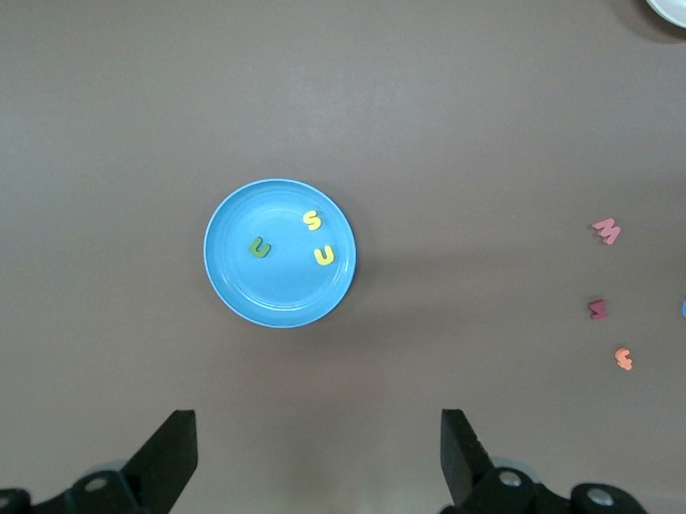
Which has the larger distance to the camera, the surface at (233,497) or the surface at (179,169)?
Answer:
surface at (233,497)
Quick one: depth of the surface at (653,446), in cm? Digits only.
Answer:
61.7
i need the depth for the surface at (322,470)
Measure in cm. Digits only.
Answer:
63.3
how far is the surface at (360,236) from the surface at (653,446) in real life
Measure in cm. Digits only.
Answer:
54.2
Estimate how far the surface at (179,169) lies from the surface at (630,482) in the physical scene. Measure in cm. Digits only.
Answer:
80.3
